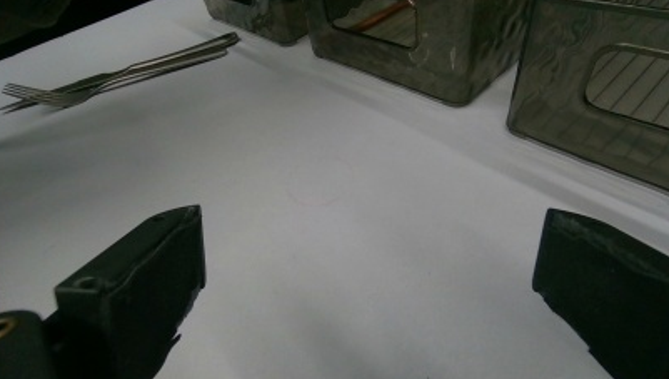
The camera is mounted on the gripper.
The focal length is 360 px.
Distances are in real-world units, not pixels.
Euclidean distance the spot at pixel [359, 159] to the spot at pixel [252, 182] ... 2.6in
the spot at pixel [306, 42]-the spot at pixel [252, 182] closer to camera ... the spot at pixel [252, 182]
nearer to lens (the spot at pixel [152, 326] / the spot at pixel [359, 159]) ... the spot at pixel [152, 326]
